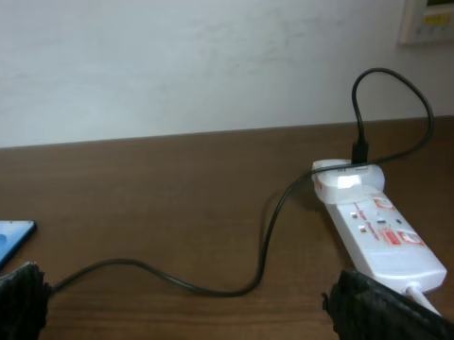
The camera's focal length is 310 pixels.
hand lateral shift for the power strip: Right: 18.1 centimeters
